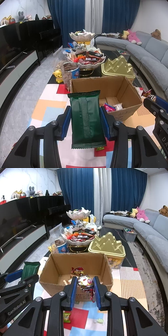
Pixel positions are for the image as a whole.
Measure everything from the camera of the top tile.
Q1. Tell me the distance from the camera to the patchwork mat located at (50, 110).
(A) 0.75 m (B) 0.36 m
A1. (B)

Q2. delta depth pixel (64, 24) vs pixel (31, 133)?
(A) 1.17 m (B) 0.73 m (C) 1.86 m (D) 2.96 m
A2. (C)

Q3. What's the camera depth reading for pixel (70, 115)?
(A) 0.11 m (B) 0.50 m (C) 1.09 m (D) 0.23 m
A3. (A)

Q4. Distance, pixel (76, 98) to the green snack packet located at (86, 118)?
(A) 0.02 m (B) 0.06 m (C) 0.03 m
A4. (C)

Q5. In terms of depth, which comes first from the camera: pixel (39, 129) or the green snack packet located at (86, 118)?
(A) the green snack packet located at (86, 118) (B) pixel (39, 129)
A5. (B)

Q6. farther from camera: pixel (40, 28) than pixel (103, 132)?
(A) Yes (B) No
A6. (A)

Q7. Depth estimate for pixel (76, 98), please.
(A) 0.18 m (B) 0.12 m
A7. (B)

